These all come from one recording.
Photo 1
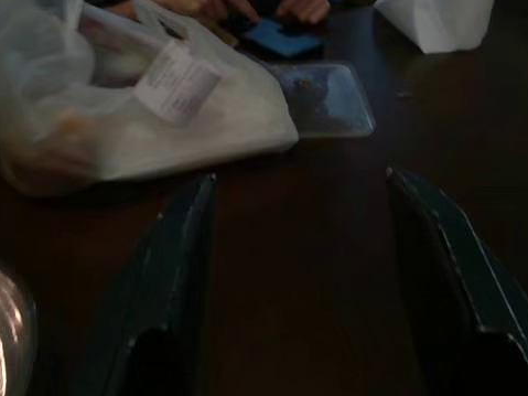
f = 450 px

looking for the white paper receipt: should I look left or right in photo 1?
left
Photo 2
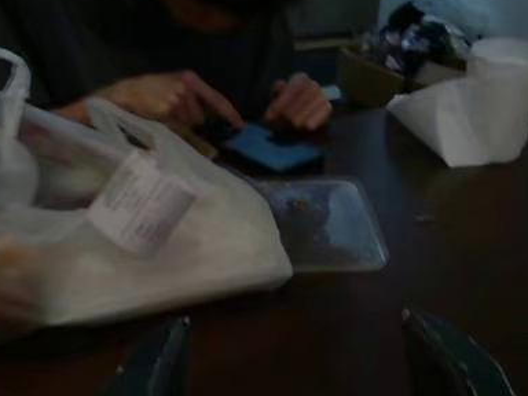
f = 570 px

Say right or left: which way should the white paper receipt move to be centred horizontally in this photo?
right
